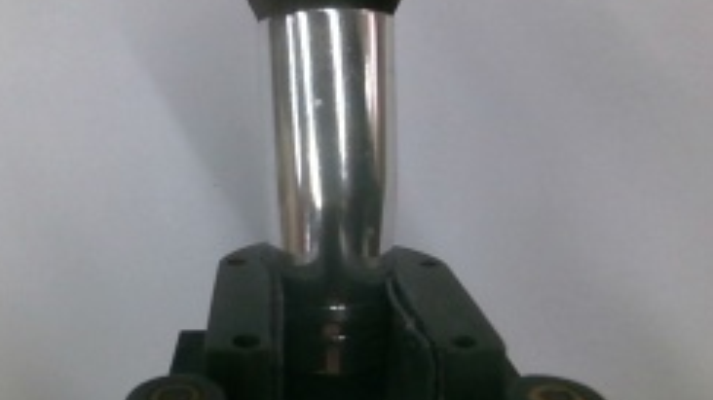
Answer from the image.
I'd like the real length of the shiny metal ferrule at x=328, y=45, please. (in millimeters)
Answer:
31 millimeters
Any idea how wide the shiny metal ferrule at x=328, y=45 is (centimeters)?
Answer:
1.4 centimeters
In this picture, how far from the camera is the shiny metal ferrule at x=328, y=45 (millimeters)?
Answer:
73 millimeters
